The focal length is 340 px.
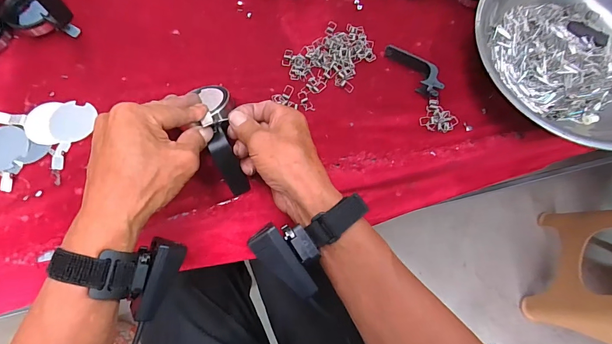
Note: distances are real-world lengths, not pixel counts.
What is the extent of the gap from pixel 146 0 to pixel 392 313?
0.482 m

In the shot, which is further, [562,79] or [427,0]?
[427,0]

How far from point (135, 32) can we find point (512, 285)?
0.979m

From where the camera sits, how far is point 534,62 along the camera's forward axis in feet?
1.353

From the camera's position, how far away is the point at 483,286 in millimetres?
888

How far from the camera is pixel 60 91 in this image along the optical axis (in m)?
0.408

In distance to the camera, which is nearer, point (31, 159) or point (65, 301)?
point (65, 301)

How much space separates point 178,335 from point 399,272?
0.841 feet

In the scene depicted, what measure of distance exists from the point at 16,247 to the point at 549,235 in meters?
1.014

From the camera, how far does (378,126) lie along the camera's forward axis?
401 millimetres

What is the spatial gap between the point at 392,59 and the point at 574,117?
0.217 m

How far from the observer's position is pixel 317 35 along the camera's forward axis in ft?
1.435

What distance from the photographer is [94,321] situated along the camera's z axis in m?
0.242

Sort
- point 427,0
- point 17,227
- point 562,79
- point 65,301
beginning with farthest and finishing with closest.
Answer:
point 427,0, point 562,79, point 17,227, point 65,301

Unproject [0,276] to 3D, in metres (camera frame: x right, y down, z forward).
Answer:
(-0.319, 0.109, 0.351)

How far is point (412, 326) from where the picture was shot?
0.272 meters

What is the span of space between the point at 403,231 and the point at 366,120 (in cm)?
61.6

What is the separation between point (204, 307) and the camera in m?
0.392

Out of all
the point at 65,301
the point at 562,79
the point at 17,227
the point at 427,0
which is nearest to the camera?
the point at 65,301

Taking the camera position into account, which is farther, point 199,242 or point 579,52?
point 579,52

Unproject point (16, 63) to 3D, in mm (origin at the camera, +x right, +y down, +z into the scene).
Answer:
(-360, -136, 417)

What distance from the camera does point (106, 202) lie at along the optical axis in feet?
0.849

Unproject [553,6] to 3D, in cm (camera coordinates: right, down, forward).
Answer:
(31.7, -21.2, 43.5)
